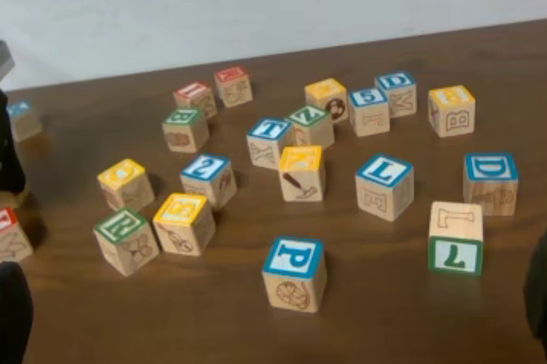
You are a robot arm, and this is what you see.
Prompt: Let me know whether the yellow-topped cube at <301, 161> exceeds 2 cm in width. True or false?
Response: true

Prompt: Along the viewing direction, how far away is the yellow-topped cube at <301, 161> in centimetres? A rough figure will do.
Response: 37 cm

